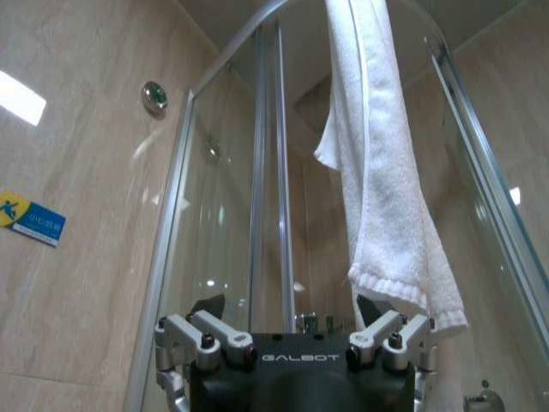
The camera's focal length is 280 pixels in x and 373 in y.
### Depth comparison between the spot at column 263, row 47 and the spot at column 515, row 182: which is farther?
Measured from the camera, the farther of the spot at column 263, row 47 and the spot at column 515, row 182 is the spot at column 515, row 182.

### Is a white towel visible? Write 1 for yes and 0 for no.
1

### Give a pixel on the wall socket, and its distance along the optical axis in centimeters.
I can't spot any wall socket.

